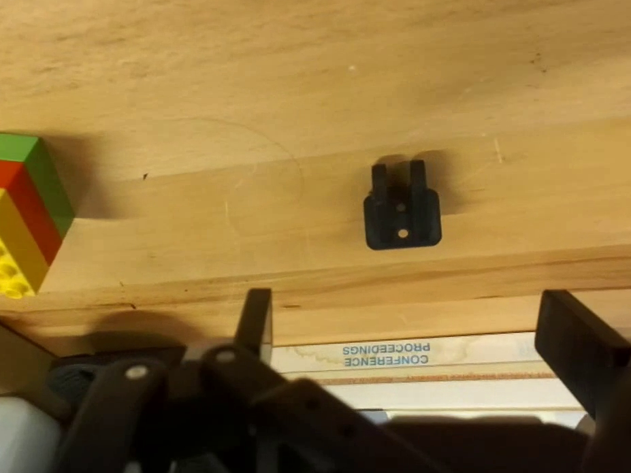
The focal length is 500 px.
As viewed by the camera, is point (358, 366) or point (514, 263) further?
point (358, 366)

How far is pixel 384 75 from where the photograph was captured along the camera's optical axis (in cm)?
22.1

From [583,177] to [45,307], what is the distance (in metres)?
0.387

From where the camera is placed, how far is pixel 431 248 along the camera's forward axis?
314 millimetres

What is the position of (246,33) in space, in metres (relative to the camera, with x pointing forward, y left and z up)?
(0.209, 0.029, 0.085)

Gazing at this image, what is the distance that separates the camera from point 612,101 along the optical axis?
0.225 metres

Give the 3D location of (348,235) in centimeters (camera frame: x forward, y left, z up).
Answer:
(30.8, -2.0, 0.0)

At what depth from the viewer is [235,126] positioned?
24.7cm

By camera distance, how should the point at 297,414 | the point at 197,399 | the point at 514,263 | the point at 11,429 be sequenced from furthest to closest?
the point at 11,429
the point at 514,263
the point at 197,399
the point at 297,414

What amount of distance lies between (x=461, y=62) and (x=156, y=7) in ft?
0.424

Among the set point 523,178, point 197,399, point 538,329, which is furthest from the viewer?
point 523,178

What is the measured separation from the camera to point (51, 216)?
276mm

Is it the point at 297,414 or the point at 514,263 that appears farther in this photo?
the point at 514,263

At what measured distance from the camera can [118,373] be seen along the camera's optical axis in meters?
0.105

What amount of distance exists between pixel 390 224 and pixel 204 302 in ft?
0.580

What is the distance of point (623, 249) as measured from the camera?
305 mm

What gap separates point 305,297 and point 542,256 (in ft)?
0.527

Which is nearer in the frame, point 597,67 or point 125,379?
point 125,379

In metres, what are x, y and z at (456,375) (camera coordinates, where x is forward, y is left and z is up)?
(0.445, -0.125, -0.124)

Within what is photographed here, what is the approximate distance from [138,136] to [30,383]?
0.302m

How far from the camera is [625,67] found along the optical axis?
0.213m

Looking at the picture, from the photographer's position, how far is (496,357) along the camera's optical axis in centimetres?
41.8

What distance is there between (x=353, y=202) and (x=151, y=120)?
4.56 inches
